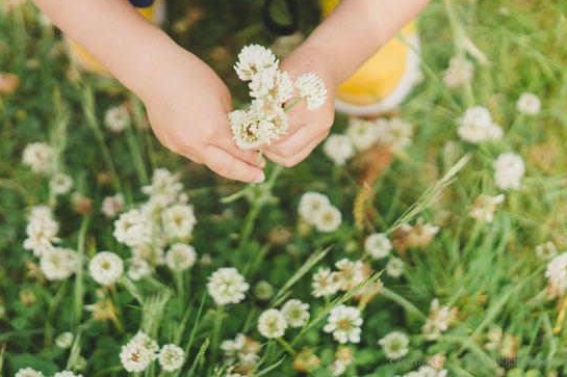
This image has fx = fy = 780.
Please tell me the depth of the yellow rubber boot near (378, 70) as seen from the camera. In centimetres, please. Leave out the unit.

68.6

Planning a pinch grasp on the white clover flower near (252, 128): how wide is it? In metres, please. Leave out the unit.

0.023

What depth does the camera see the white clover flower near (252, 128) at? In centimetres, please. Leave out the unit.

45.6

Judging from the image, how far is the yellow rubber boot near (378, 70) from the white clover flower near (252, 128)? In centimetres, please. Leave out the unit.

26.5

